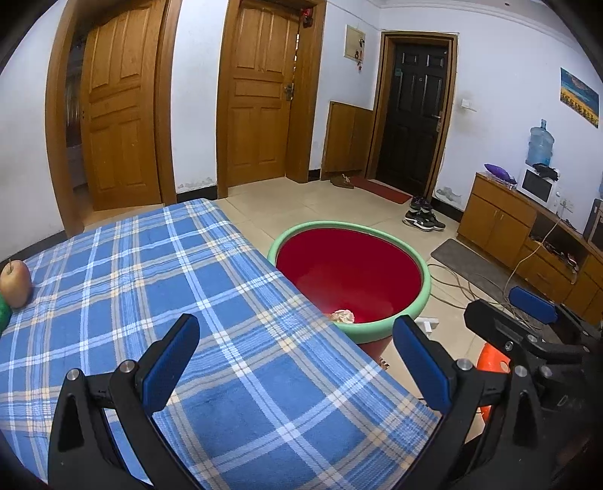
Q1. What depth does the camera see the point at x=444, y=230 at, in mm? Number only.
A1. 1752

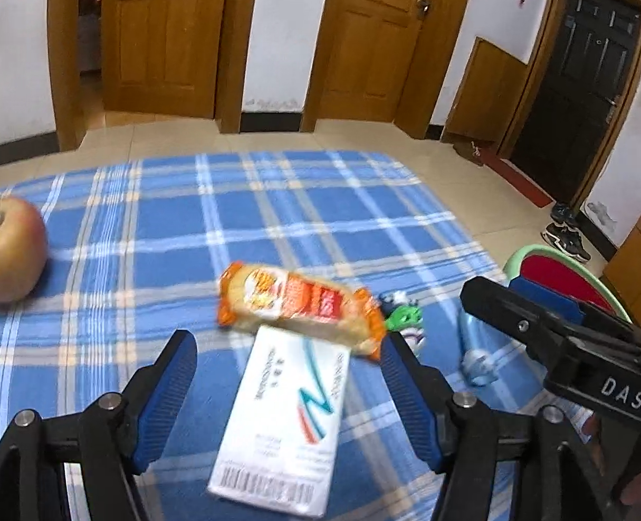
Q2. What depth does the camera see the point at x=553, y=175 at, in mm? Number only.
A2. 2132

